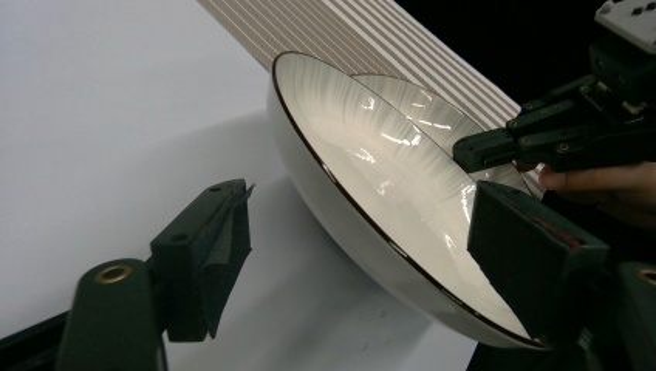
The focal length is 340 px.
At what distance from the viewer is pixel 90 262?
15.0 centimetres

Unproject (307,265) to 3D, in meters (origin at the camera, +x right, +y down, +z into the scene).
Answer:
(-0.012, 0.045, 0.193)

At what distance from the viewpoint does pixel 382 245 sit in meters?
0.093

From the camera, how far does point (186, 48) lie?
0.832ft

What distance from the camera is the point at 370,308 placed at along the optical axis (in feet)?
0.633

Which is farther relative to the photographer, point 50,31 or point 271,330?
point 50,31

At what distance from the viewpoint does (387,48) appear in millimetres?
386

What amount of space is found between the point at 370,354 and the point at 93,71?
23.5cm

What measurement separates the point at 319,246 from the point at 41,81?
0.186m

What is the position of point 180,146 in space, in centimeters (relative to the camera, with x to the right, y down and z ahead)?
(-9.0, -2.4, 20.3)

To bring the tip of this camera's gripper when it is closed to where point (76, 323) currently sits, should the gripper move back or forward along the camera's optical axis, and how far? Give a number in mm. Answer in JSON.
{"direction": "back", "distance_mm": 61}

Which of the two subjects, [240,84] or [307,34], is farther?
[307,34]

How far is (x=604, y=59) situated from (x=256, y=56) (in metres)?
0.242

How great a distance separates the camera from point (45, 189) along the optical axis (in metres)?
0.159

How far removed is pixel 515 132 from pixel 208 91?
0.727ft

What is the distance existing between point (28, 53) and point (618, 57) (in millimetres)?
343

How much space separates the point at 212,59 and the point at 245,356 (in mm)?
211

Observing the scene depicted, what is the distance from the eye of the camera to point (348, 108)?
0.758ft

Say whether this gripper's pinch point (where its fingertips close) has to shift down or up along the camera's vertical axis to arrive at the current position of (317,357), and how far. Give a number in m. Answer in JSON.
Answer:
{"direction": "down", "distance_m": 0.078}

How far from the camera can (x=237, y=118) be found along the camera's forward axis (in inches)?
9.25

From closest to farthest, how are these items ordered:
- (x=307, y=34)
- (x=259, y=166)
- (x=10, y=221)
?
(x=10, y=221), (x=259, y=166), (x=307, y=34)

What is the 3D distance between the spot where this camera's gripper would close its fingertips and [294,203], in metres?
0.106

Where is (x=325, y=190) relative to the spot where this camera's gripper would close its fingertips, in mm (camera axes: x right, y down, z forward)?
(-10, -6, -15)

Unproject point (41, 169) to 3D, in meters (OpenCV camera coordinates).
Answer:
(-0.141, -0.008, 0.163)

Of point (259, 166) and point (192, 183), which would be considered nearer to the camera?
point (192, 183)

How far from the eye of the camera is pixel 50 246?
14.7cm

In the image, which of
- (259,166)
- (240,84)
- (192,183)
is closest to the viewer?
(192,183)
